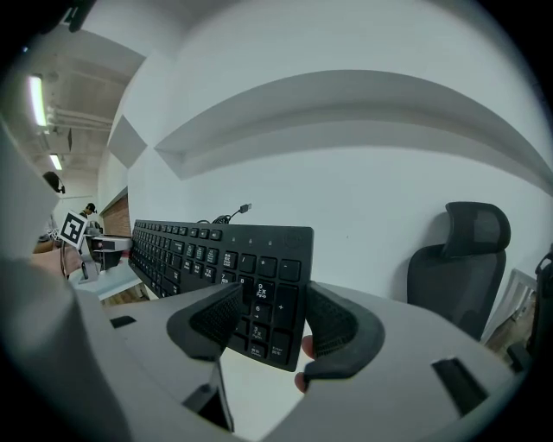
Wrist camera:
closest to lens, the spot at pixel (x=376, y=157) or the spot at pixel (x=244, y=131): the spot at pixel (x=376, y=157)
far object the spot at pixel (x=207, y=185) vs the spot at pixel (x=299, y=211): the spot at pixel (x=207, y=185)
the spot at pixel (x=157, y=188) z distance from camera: 47.0 cm
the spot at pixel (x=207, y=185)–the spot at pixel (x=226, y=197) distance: 12.4 cm
